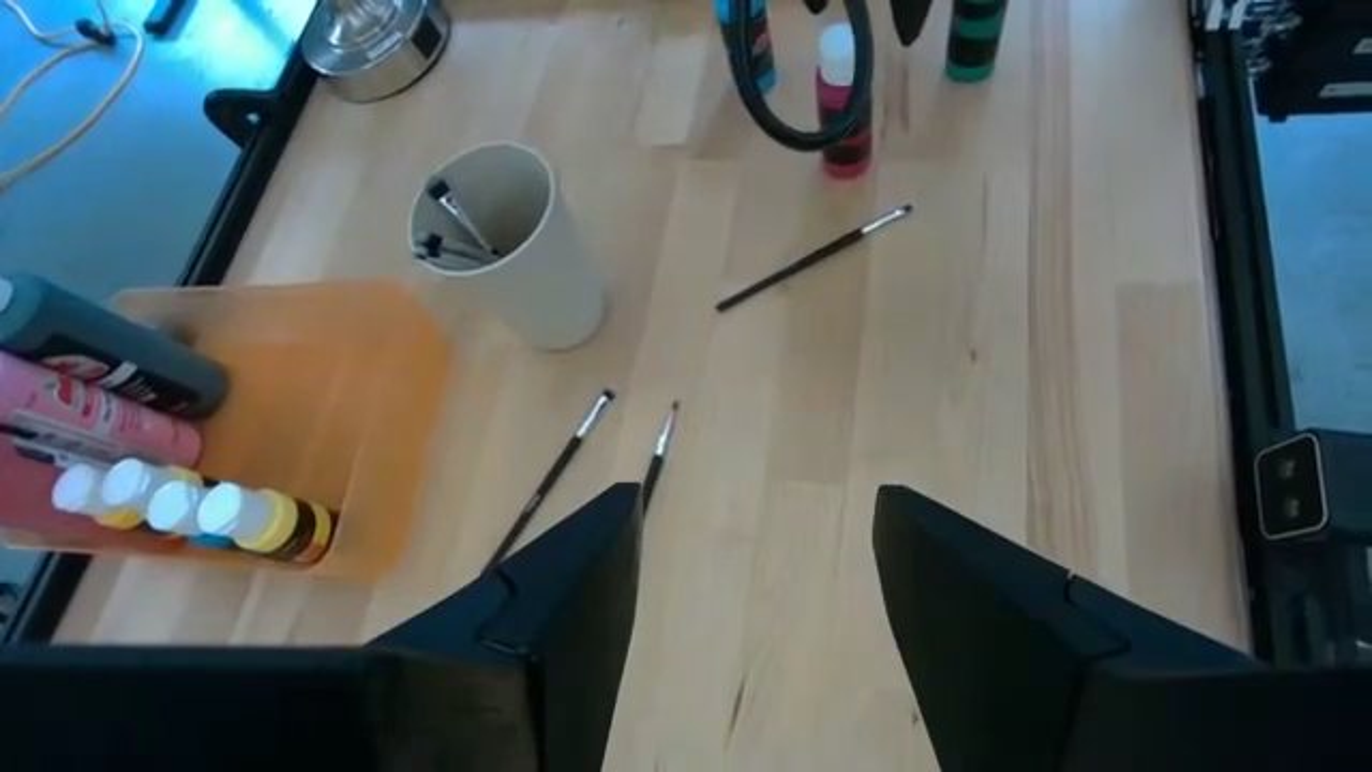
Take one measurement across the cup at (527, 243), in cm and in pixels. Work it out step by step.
True size ≈ 12.7 cm
Edge pixels: (433, 174), (605, 301)
Size in the image = √((605 - 433)² + (301 - 174)²) = 214 px
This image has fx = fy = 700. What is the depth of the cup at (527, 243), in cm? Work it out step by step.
Distance from the camera = focal length · true size / size in the image = 700 · 12.7 / 214 = 41.5 cm
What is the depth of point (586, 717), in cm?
7.6
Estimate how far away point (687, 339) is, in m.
0.450
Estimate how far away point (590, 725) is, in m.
0.077
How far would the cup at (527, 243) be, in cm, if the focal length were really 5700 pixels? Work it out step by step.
Distance from the camera = focal length · true size / size in the image = 5700 · 12.7 / 214 = 338.3 cm
